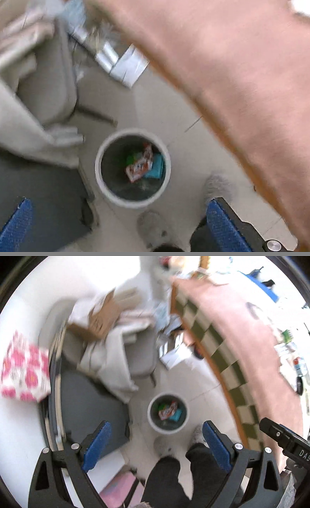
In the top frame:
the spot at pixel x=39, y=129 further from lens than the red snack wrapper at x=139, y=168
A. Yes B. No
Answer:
B
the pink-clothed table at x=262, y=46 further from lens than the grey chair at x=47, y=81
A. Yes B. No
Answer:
B
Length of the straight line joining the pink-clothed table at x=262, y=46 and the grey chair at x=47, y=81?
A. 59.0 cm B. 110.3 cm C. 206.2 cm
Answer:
A
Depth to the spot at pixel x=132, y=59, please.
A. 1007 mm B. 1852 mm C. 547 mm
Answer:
A
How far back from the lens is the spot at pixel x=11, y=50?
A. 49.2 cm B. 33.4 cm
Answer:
A
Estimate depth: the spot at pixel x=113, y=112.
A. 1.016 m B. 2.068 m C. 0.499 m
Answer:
A
